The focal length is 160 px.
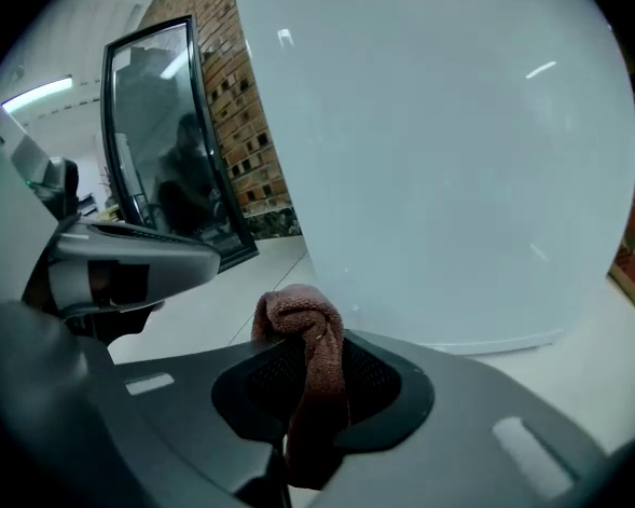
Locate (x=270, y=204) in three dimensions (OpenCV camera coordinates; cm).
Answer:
(-19.1, -19.8, 62.6)

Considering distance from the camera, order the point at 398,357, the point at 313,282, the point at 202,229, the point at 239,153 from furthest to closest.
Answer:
the point at 239,153
the point at 202,229
the point at 313,282
the point at 398,357

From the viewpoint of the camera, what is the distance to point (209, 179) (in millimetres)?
434

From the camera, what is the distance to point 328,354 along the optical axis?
0.087 m

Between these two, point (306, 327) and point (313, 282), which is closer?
point (306, 327)

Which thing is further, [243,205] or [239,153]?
[243,205]

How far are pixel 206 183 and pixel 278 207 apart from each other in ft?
0.880

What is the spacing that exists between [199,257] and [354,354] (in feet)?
0.351

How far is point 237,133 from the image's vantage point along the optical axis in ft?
1.682

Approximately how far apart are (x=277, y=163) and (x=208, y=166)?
0.753 feet

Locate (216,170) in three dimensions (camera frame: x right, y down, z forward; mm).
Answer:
(-313, -252, 424)

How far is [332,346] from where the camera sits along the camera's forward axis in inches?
3.40

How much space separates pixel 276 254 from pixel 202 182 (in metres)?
0.333

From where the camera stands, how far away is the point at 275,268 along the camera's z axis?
0.442 metres

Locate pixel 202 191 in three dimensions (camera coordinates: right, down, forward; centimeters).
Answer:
(-36.6, -19.5, 43.8)

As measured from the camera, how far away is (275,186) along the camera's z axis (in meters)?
0.574

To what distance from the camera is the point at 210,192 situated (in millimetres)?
449

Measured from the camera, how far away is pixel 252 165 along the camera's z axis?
22.21 inches

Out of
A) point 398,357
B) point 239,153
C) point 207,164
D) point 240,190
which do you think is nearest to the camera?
point 398,357

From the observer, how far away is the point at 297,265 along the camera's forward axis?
42.2cm

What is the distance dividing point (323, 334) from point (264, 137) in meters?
0.637

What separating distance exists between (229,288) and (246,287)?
0.063m

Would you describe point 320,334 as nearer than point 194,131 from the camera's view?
Yes
